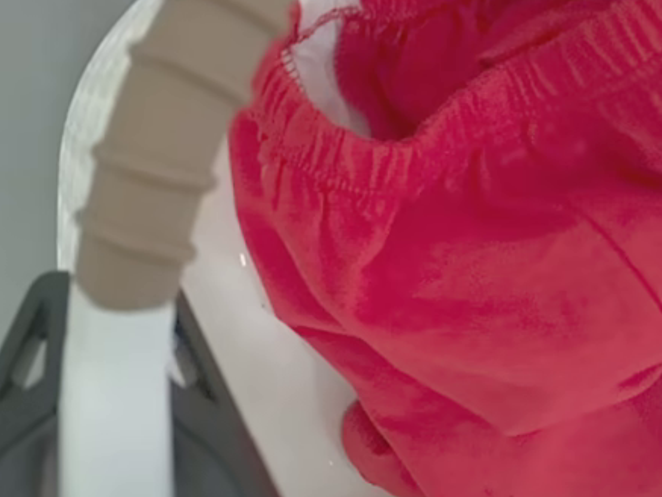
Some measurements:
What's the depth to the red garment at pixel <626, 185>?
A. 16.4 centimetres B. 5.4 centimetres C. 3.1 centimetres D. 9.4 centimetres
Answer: A
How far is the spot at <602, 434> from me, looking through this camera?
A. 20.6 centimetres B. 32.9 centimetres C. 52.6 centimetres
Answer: A
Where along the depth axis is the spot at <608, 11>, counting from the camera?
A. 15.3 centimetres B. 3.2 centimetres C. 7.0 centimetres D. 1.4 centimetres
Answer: A
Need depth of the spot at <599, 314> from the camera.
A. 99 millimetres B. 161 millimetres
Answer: B
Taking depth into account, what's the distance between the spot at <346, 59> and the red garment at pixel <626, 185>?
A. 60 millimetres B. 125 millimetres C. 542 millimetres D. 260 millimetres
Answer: A
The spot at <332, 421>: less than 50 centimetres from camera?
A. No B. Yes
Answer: B
